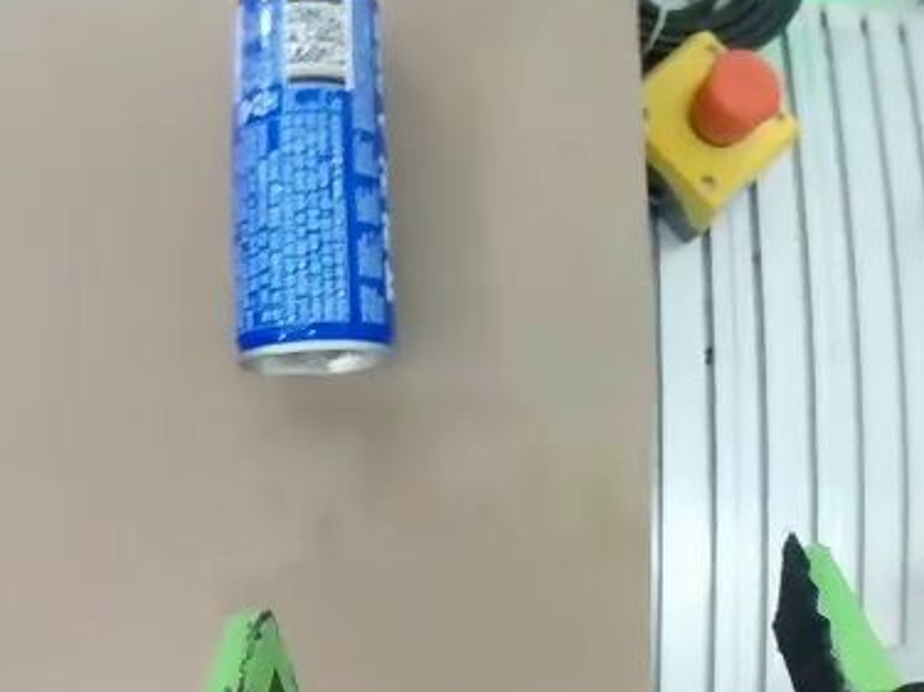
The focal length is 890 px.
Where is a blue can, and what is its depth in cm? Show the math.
Position in the image: (314, 235)
Endpoints: (232, 174), (388, 170)
Span in the image = sqrt((388 - 232)^2 + (174 - 170)^2) = 156 px
Real span: about 5.0 cm
Distance = focal length * real span / span in the image = 890 * 5.0 / 156 = 28.5 cm
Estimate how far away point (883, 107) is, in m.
0.499
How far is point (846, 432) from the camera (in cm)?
46.8
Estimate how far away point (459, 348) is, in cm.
31.8
